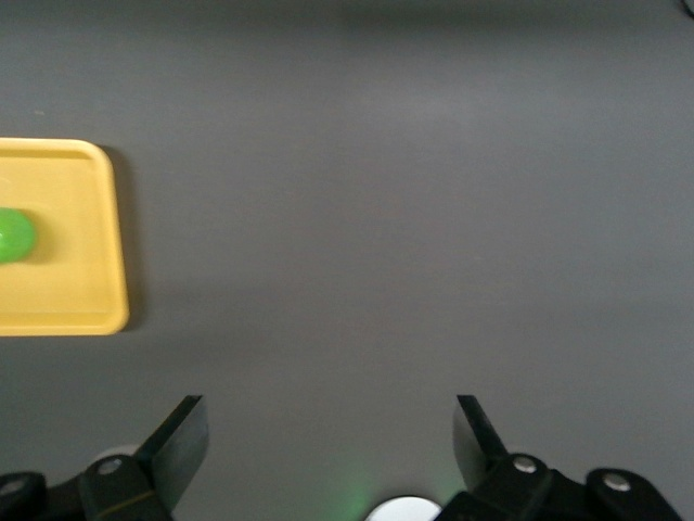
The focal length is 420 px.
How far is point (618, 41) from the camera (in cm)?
57.2
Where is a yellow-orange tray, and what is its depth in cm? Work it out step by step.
Pixel: (66, 290)
Endpoints: (63, 140), (63, 334)
Span in pixels = 334 - 140 = 194 px
True span: about 26.3 cm
Distance = focal length * true span / span in pixels = 420 * 26.3 / 194 = 56.9 cm
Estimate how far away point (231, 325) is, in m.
0.625
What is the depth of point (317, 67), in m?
0.548
